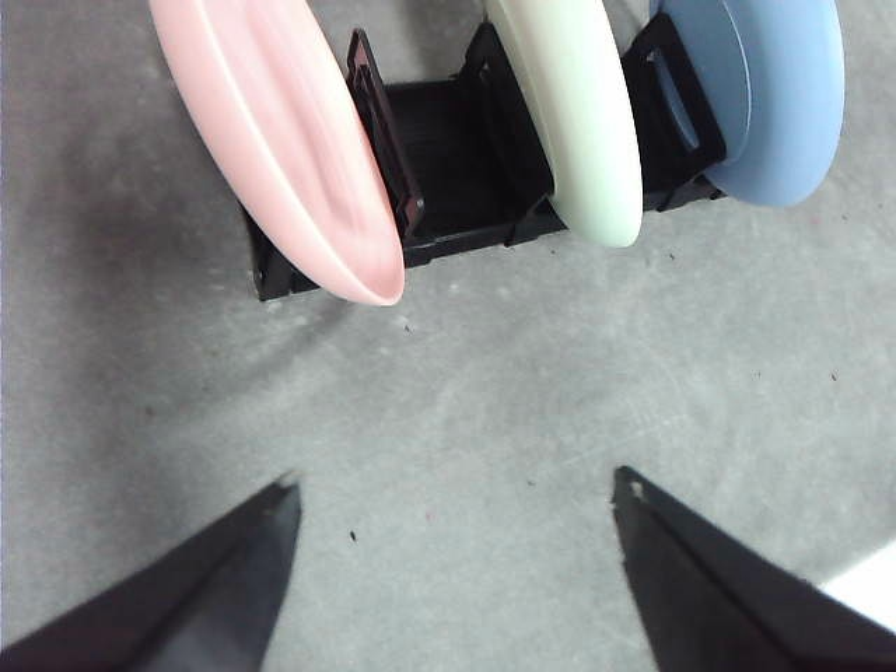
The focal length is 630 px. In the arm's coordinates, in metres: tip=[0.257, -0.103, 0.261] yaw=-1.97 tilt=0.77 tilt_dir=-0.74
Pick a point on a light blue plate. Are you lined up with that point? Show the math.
Light blue plate: pixel (766, 56)
Going straight down, the gripper lands at: (319, 545)
Error right in the image ~ 0.205 m
Error up in the image ~ 0.250 m
Image right, in the arm's axes = (cos(yaw), sin(yaw)) = (cos(-1.97), sin(-1.97)) = (-0.389, -0.921)
Image up, in the arm's axes = (-sin(yaw), cos(yaw)) = (0.921, -0.389)
Move = error right * image right + error up * image up = 0.205 * (-0.389, -0.921) + 0.250 * (0.921, -0.389) = (0.151, -0.286) m
Goal = tip + move = (0.257, -0.103) + (0.151, -0.286) = (0.408, -0.389) m
Distance to move = sqrt(0.151**2 + (-0.286)**2) = 0.323 m
Lined up (within 0.02 m)? 0.323 >= 0.02, so no
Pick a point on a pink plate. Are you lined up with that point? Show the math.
Pink plate: pixel (249, 119)
Going straight down, the gripper lands at: (319, 545)
Error right in the image ~ -0.051 m
Error up in the image ~ 0.122 m
Image right, in the arm's axes = (cos(yaw), sin(yaw)) = (cos(-1.97), sin(-1.97)) = (-0.389, -0.921)
Image up, in the arm's axes = (-sin(yaw), cos(yaw)) = (0.921, -0.389)
Move = error right * image right + error up * image up = -0.051 * (-0.389, -0.921) + 0.122 * (0.921, -0.389) = (0.132, 0.000) m
Goal = tip + move = (0.257, -0.103) + (0.132, 0.000) = (0.389, -0.103) m
Distance to move = sqrt(0.132**2 + 0.000**2) = 0.132 m
Lined up (within 0.02 m)? 0.132 >= 0.02, so no
